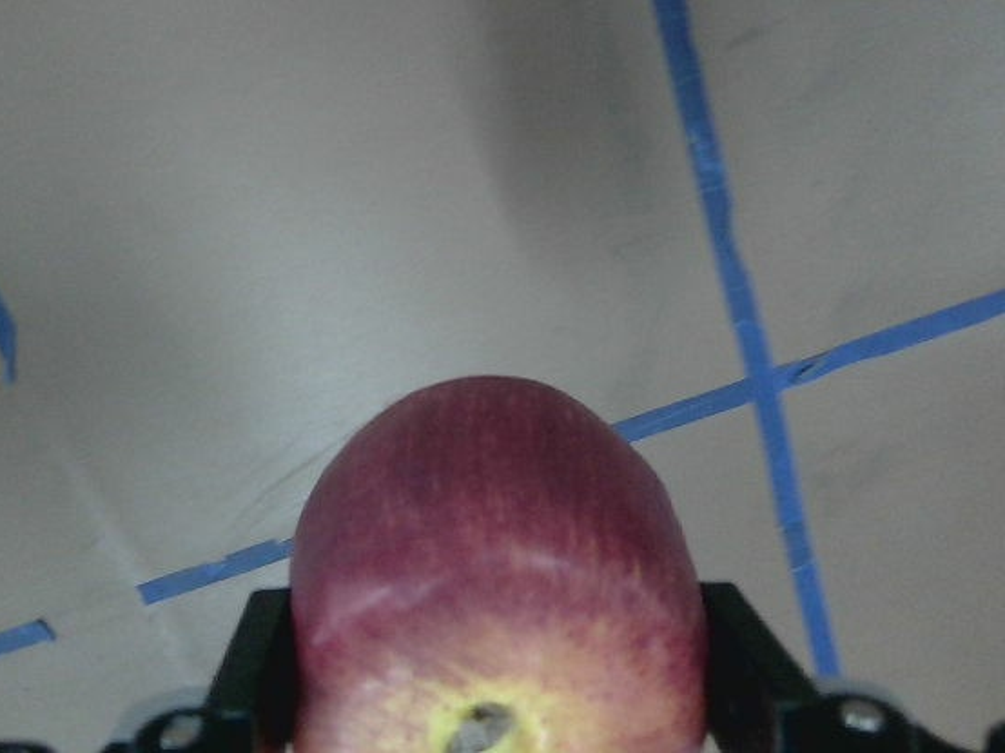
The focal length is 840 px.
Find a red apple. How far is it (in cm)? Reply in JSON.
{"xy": [494, 588], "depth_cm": 11.8}
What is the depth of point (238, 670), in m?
0.12
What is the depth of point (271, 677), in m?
0.12
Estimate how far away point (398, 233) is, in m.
0.28
